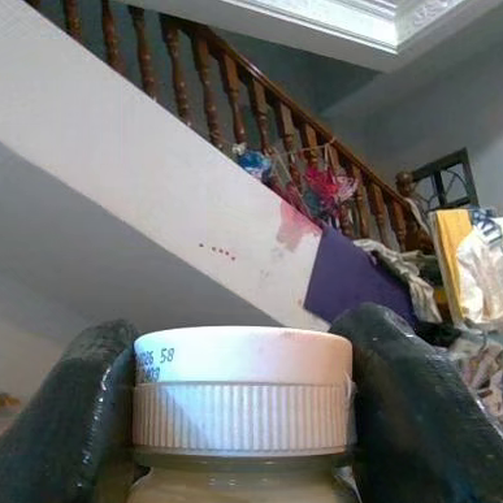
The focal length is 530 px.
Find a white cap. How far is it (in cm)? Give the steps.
Position in the image: (222, 390)
Edge pixels: (137, 389), (349, 393)
Apparent span = √((349 − 137)² + (393 − 389)²) = 212 px
Actual span ≈ 3.1 cm
Distance from the camera = focal length × actual span / apparent span = 530 × 3.1 / 212 = 7.8 cm
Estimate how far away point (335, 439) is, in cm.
7.6
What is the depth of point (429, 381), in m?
0.069
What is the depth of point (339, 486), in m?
0.077
